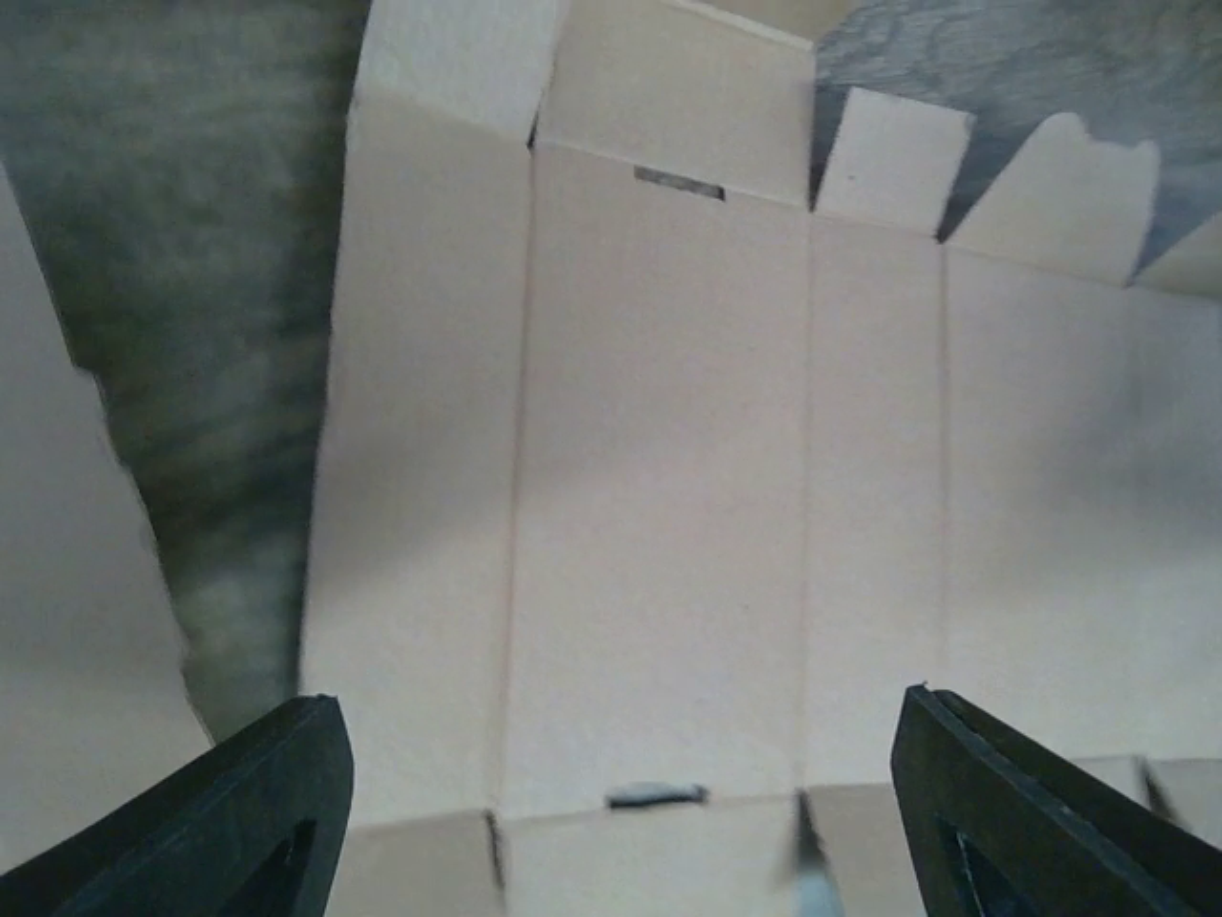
Along the viewing direction, how far away is the cardboard located at 655,669? Roughly is fine.

21 cm

